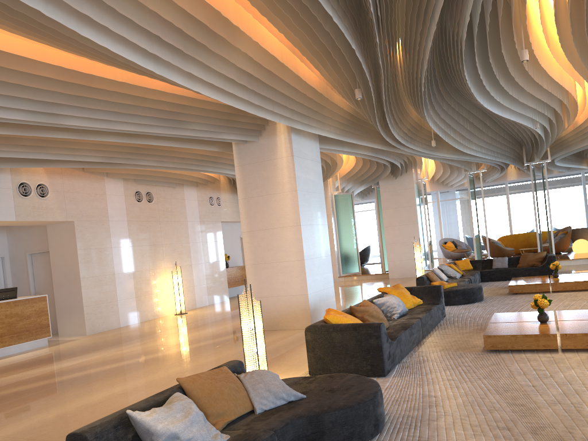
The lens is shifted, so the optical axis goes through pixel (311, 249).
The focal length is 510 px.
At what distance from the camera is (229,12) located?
531cm

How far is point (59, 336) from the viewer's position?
38.8ft

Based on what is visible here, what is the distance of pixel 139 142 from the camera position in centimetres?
857

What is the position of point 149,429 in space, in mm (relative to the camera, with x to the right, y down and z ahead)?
(-939, 1042, 2950)

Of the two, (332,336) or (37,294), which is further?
(37,294)

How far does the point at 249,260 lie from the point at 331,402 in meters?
6.09

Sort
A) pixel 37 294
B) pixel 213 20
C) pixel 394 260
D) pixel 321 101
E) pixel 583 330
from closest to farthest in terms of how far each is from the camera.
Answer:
pixel 213 20 < pixel 583 330 < pixel 321 101 < pixel 37 294 < pixel 394 260

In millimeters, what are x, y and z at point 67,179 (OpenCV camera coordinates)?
(-5460, -1576, 11388)

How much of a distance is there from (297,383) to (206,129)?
5.40 m

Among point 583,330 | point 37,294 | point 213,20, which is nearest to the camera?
point 213,20

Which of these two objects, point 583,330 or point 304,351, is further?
point 304,351

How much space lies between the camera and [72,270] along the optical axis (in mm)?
11549

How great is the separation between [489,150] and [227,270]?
8928 mm

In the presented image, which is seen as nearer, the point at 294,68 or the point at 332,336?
the point at 332,336

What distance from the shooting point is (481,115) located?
11511 mm

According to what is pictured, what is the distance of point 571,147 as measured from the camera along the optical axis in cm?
1517

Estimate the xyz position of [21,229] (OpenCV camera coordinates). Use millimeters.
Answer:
(-7107, -502, 12476)

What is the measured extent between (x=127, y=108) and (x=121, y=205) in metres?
5.91

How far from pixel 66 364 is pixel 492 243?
15.4 metres

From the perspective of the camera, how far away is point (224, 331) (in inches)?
391

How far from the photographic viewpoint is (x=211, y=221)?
16194 mm

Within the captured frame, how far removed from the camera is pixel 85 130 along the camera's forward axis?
7883mm

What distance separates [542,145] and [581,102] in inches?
122
